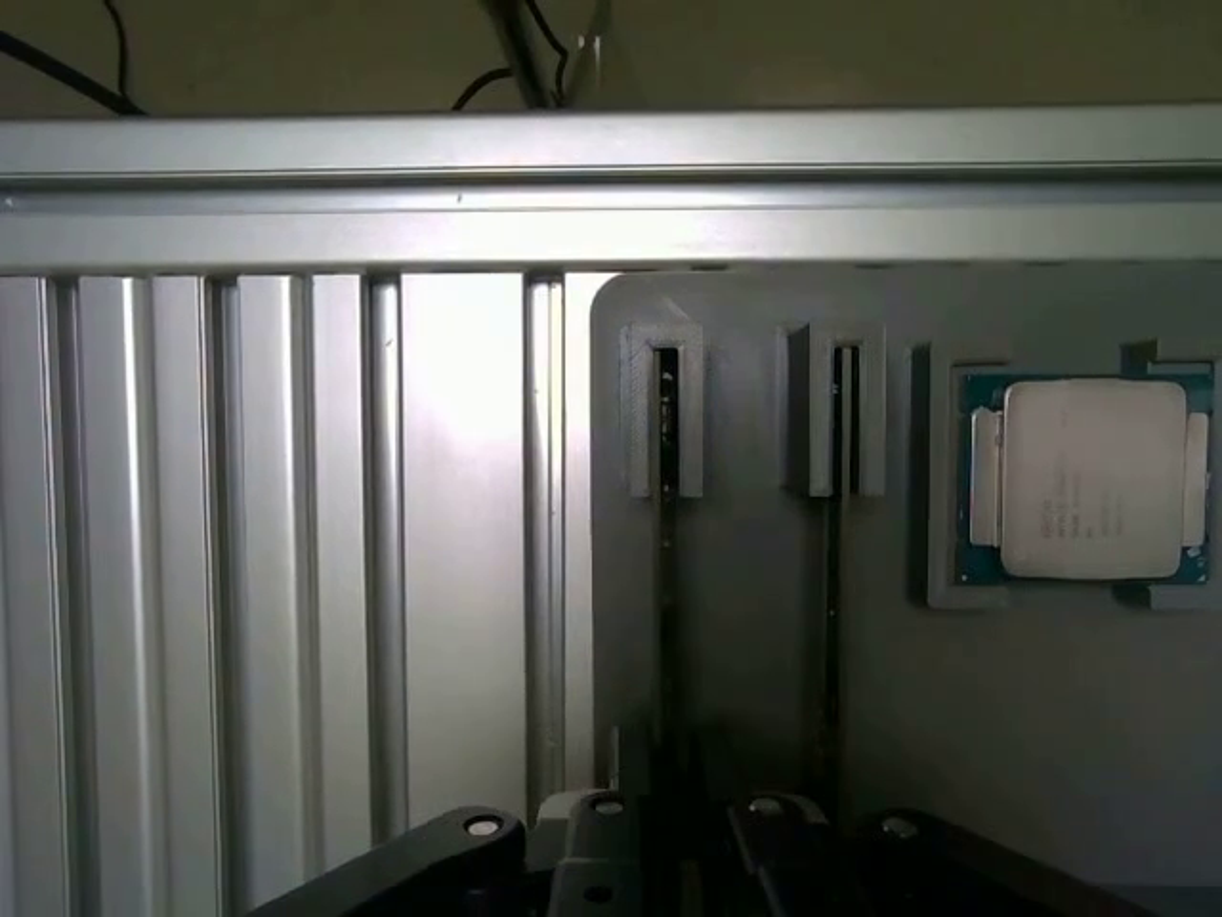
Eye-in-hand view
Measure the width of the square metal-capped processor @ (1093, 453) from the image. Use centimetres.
3.8cm.
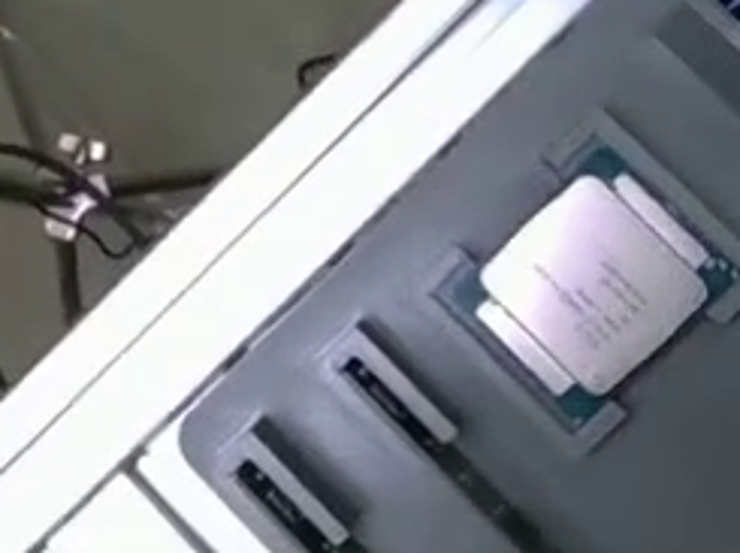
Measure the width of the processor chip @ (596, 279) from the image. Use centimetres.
4.8cm.
